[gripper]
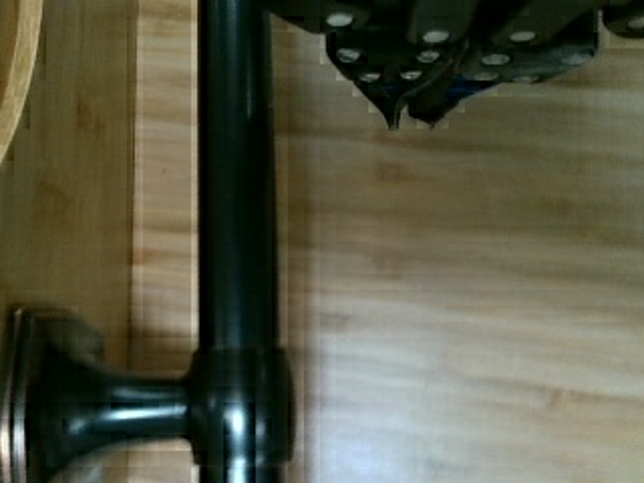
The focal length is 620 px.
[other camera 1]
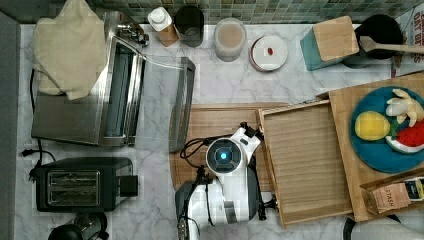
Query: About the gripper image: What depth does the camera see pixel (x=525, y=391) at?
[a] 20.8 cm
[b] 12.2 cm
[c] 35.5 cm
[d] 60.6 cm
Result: [a] 20.8 cm
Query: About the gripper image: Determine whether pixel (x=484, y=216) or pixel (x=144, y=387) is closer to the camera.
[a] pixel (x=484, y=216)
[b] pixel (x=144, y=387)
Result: [b] pixel (x=144, y=387)
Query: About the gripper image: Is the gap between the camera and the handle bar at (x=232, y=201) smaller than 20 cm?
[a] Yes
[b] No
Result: [a] Yes
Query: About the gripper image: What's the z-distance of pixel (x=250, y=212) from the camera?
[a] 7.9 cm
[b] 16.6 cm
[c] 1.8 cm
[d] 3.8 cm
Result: [b] 16.6 cm
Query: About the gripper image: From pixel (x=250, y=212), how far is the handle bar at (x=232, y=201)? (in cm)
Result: 0.6 cm
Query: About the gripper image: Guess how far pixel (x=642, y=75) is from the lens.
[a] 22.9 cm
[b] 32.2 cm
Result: [a] 22.9 cm
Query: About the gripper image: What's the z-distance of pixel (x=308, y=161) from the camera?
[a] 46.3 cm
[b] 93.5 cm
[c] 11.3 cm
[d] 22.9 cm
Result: [d] 22.9 cm
